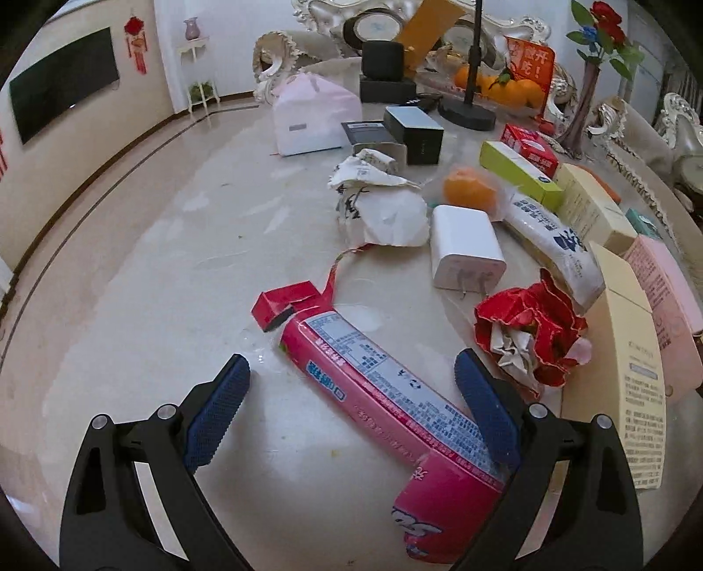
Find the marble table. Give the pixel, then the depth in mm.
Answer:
(154, 272), 152 mm

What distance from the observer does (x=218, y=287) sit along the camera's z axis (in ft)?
0.48

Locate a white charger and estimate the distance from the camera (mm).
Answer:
[466,246], 126 mm

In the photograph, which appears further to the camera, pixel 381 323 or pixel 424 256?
pixel 424 256

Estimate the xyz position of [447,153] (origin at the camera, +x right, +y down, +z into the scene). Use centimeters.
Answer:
(10.5, -14.5, 25.6)

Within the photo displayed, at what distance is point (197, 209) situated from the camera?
0.638 ft

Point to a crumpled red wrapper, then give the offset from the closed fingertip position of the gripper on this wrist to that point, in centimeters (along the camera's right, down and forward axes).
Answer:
(532, 338), offset (7.5, -1.3, -3.8)

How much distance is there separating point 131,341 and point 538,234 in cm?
26.8

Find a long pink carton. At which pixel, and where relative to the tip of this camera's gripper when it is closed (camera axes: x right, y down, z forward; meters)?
(387, 404), offset (0.012, 0.006, -0.045)

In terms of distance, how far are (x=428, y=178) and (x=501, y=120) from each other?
0.35 m

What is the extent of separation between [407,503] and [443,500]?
1.2 cm

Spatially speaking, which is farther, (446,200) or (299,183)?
(299,183)

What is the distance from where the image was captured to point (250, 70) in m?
2.11

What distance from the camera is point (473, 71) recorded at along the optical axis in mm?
301

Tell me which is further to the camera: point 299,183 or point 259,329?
point 299,183

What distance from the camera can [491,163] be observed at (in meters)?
0.23

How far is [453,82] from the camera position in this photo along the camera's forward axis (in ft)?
1.54

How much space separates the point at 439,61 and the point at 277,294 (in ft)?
2.65

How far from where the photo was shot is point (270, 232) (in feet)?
0.57

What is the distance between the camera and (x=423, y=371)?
4.53 inches

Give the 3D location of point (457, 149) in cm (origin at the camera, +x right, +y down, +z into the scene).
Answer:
(12.1, -15.6, 26.5)
